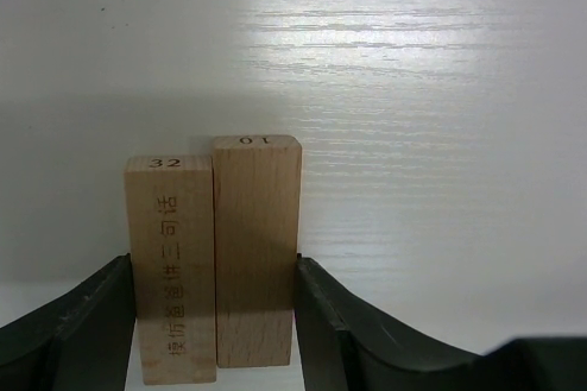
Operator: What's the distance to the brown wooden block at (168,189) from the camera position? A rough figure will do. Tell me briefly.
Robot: Approximately 13 centimeters.
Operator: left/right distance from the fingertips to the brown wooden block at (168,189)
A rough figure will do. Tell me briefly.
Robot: Roughly 1 centimeter left for the brown wooden block at (168,189).
